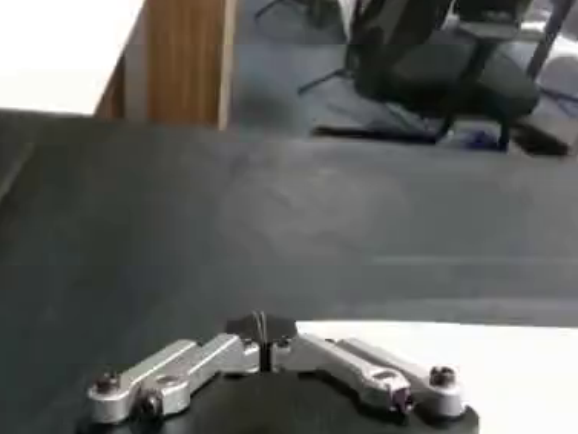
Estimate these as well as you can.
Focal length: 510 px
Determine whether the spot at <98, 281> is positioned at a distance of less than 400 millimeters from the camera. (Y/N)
Y.
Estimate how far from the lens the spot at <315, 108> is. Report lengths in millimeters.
2320 millimeters.
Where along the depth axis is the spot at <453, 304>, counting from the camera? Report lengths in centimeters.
31.0 centimeters.
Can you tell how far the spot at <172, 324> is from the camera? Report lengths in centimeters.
26.3 centimeters.
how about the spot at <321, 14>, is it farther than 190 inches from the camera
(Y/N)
N.
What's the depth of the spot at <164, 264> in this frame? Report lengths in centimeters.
29.4 centimeters.
